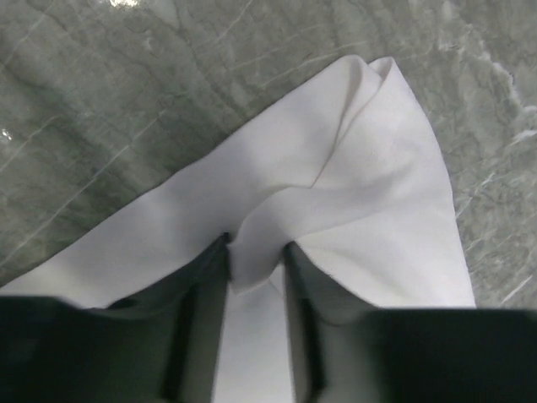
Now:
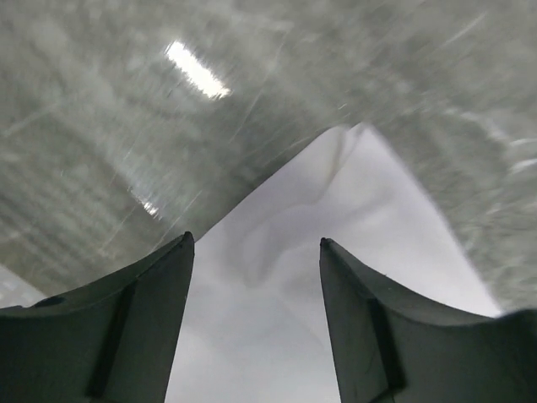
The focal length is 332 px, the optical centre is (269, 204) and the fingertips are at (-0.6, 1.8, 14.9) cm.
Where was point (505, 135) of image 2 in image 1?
[522, 97]
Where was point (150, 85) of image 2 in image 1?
out of view
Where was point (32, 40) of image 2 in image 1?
out of view
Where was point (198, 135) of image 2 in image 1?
[171, 16]
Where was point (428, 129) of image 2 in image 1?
[459, 75]
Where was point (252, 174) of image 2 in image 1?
[244, 96]
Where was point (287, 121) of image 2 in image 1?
[305, 24]
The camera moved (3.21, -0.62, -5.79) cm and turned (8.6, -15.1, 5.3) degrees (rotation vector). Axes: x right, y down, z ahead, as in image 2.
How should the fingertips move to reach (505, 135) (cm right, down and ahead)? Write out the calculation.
Same point in image 1: (522, 97)
Lens distortion: small
With the camera's turn undone = (522, 97) rotated by (-8.6, 15.1, -5.3) degrees = (667, 95)
Disparity in x = 667 - 505 = 162 px
Pixels from centre = 667 - 269 = 398 px
Depth = (focal length * move right - pixels from centre * move ahead) / disparity = (332 * 3.21 - 398 * (-5.79)) / 162 = (1065.72 - (-2304.42)) / 162 = 3370.14 / 162 = 20.8 cm
Right of the camera: about 15.0 cm
Down from the camera: about -4.4 cm
From the fingertips = (right, down, depth) - fingertips = (15.0, -4.4, 20.8) - (-0.6, 1.8, 14.9) = (15.6, -6.2, 5.9) cm
Would the fingertips close on that exact spot? no
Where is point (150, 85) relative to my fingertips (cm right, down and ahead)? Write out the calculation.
Same point in image 1: out of view, so can't triangulate
Estimated depth: about 17.3 cm
Right of the camera = (x - centre x) * depth / focal length = (150 - 269) * 17.3 / 332 = -6.2 cm
Down from the camera = (y - centre y) * depth / focal length = (85 - 204) * 17.3 / 332 = -6.2 cm
From the fingertips = (right, down, depth) - fingertips = (-6.2, -6.2, 17.3) - (-0.6, 1.8, 14.9) = (-5.6, -8.0, 2.4) cm
Would the fingertips close on that exact spot? no
